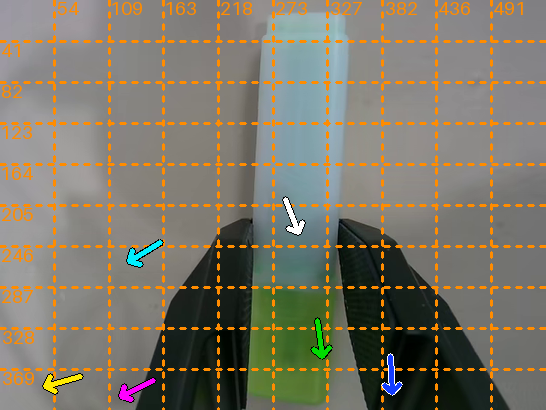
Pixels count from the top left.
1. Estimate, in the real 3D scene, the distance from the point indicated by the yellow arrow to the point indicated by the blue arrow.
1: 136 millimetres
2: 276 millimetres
1
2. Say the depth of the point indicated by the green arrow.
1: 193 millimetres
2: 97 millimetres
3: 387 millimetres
2
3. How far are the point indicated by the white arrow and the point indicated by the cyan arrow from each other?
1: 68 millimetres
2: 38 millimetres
1
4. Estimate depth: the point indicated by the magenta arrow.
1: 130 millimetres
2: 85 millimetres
1
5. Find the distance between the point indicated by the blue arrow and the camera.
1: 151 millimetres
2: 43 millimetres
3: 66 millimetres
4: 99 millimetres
3
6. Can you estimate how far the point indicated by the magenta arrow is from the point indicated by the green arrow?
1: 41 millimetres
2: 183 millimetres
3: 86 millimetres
3
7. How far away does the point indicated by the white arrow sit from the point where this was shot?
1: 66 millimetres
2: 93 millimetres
2
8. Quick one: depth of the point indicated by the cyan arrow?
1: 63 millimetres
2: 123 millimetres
2
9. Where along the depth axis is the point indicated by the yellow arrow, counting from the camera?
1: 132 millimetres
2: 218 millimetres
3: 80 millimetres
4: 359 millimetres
1
